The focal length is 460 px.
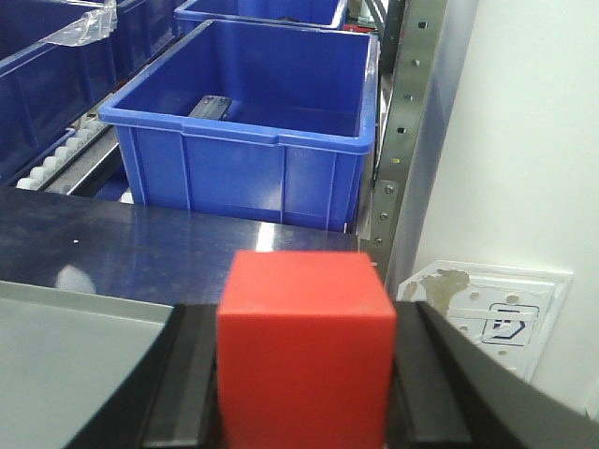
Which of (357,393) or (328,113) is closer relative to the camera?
(357,393)

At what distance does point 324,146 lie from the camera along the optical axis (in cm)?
55.9

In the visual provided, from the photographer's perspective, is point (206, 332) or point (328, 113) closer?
point (206, 332)

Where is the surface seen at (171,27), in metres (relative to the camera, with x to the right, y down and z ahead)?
(-0.343, -0.491, 1.254)

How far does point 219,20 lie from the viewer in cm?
95.9

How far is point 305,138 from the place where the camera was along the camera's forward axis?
1.835 ft

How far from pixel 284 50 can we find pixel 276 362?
37.29 inches

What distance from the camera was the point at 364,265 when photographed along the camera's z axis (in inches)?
4.00

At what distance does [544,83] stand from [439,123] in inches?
6.61

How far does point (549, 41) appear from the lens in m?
0.69

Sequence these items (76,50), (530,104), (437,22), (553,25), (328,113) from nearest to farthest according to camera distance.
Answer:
(437,22), (553,25), (530,104), (76,50), (328,113)

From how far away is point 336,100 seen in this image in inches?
39.20

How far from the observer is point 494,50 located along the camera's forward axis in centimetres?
70.9

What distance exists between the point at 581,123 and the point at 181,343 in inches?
32.17

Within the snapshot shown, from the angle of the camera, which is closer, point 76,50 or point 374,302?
point 374,302

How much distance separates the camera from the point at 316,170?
23.67 inches

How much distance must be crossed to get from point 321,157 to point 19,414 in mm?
405

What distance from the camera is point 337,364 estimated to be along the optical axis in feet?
0.28

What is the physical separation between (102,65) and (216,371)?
976mm

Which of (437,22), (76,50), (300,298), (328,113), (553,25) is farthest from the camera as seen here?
(328,113)

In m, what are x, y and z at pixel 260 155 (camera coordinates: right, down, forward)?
(-0.050, -0.070, 0.599)

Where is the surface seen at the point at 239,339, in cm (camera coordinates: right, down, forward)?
(-1.1, 2.3, 8.3)

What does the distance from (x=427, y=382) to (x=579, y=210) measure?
0.86 meters
